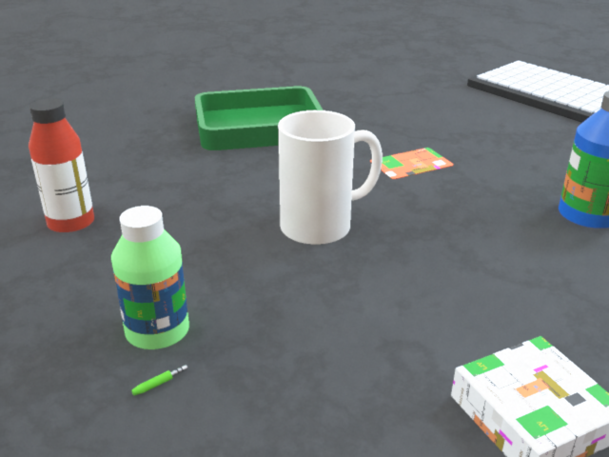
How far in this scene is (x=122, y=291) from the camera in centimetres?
50.2

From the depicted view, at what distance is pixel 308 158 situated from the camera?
60.5cm

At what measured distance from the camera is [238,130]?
82.4 cm

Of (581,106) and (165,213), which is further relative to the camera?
(581,106)

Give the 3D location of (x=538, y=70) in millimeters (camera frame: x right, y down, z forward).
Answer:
(364, -245, 1042)

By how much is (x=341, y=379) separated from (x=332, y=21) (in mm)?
1004

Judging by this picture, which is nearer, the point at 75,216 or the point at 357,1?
the point at 75,216

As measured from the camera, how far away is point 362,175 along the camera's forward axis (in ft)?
2.546

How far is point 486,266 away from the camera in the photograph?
622mm

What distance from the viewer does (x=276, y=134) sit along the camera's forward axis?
83.7 cm

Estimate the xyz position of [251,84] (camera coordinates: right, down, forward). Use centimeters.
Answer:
(-8.2, -22.3, 103.6)

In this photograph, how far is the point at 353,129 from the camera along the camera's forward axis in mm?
617

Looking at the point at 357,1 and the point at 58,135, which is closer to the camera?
the point at 58,135

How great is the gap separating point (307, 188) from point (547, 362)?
0.261 m

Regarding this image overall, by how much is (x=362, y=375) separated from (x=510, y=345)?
0.409 feet

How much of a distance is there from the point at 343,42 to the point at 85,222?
0.709 metres

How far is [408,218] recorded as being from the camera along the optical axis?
2.278ft
